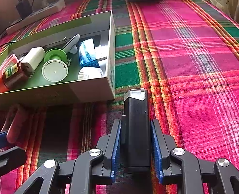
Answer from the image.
* **range to the green-edged cardboard box seen at 92,91:** 14 centimetres
* **sensor-to-green-and-white spool seen at 54,64 distance:** 16 centimetres
* **lens-to-surface at 193,78 distance:** 15 centimetres
* **distance the black charger seen at 23,8 to the green-and-white spool seen at 54,64:** 44 centimetres
* **the black charger seen at 23,8 distance from viewpoint:** 38 centimetres
